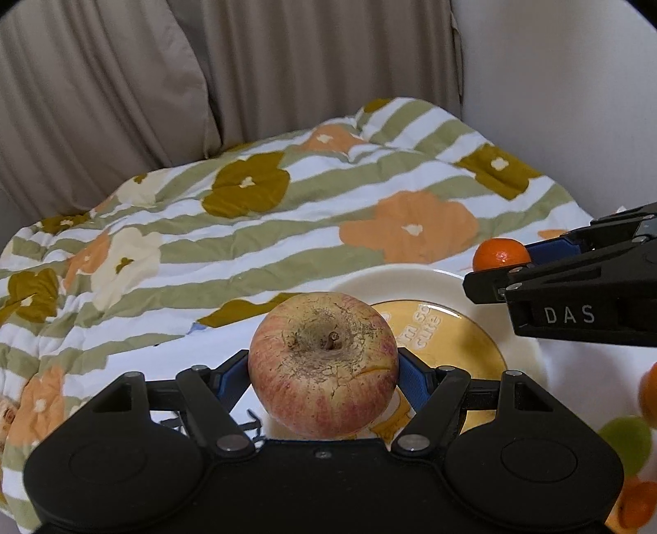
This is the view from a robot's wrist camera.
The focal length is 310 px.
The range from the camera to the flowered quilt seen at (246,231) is 67.6 cm.
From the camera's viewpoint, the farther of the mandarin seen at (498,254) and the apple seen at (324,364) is the mandarin.
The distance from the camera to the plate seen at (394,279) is 25.0 cm.
